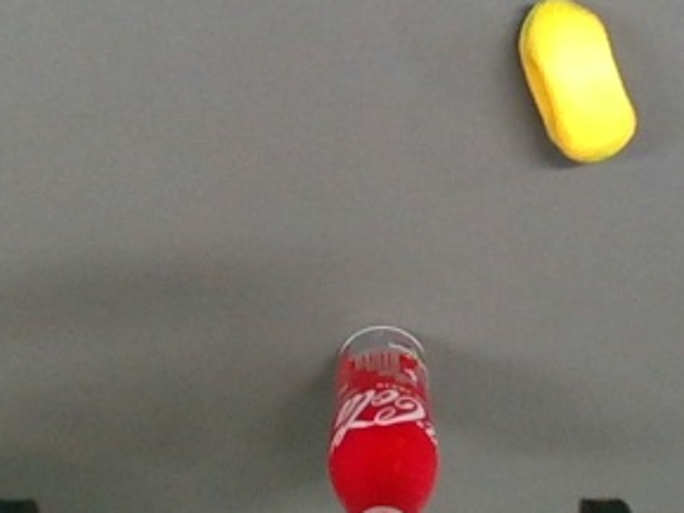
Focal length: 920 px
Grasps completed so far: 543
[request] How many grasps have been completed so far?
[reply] 543 grasps
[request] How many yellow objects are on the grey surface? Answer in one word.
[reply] One
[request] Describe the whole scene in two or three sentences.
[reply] The camera looks down on a plain grey surface. A red Coca-Cola container with white lettering is near the bottom centre, and a smooth yellow object with rounded ends is at the upper right. Small dark tips show at the two bottom corners.
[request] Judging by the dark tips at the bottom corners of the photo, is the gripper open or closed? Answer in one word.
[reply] Open
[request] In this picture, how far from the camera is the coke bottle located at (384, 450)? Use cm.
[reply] 41.9
